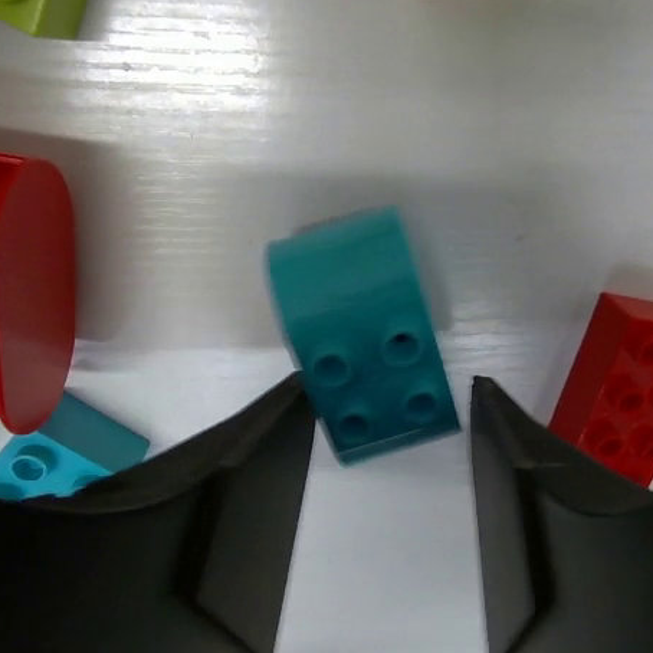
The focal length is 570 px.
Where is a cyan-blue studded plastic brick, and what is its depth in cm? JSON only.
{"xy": [345, 286], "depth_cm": 12.1}
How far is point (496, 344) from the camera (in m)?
0.17
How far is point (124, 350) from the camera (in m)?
0.16
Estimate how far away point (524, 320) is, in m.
0.17
